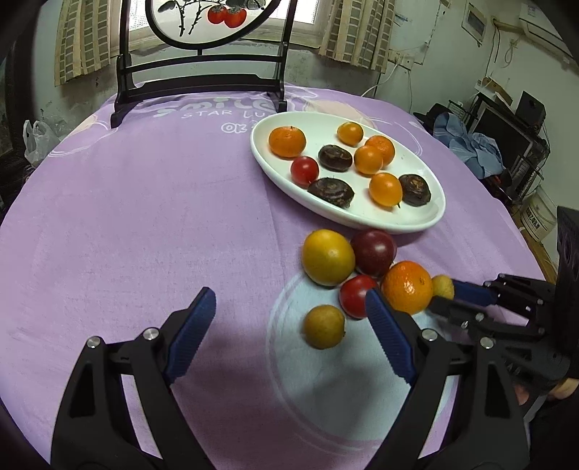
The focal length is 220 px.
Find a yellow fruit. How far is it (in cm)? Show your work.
Pixel: (328, 260)
Edges: (311, 233), (343, 281)
Apparent span = √((343 − 311)² + (281 − 233)²) = 58 px
True span ≈ 4.0 cm
Depth = focal length × true span / apparent span = 220 × 4.0 / 58 = 15.2 cm
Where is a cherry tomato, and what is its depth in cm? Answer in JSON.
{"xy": [353, 291], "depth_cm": 14.2}
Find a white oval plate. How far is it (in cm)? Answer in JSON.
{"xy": [407, 163], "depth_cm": 30.3}
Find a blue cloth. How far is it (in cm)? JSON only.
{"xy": [465, 142], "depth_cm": 79.7}
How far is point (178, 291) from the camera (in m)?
0.137
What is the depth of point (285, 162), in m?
0.249
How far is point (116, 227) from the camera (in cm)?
15.6
